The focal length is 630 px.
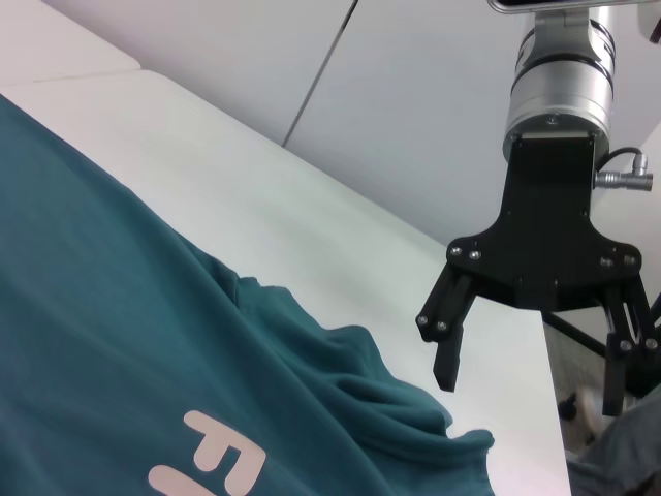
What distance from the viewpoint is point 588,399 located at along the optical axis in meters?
2.119

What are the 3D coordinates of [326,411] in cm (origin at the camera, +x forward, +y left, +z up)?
(37.9, -0.2, -9.6)

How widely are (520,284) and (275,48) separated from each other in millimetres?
603

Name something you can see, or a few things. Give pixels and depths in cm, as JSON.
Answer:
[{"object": "pale wall", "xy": [413, 93], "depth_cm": 80.1}]

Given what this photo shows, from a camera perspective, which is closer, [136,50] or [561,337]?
[136,50]

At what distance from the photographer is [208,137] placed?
0.715m

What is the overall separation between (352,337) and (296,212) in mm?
229

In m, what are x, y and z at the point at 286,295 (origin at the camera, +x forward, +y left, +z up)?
(0.493, 0.029, -0.034)

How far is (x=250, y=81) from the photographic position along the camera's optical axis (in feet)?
2.757

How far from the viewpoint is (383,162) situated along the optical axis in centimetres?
84.1

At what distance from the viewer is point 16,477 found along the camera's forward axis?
0.876 ft

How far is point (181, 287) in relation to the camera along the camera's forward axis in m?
0.441

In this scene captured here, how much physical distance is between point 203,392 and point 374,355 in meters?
0.144

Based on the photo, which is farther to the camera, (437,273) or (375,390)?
(437,273)

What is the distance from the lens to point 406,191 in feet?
2.782

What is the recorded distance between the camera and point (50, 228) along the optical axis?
43.0cm

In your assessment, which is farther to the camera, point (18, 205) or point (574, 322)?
point (574, 322)

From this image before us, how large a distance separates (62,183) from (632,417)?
49.22 inches
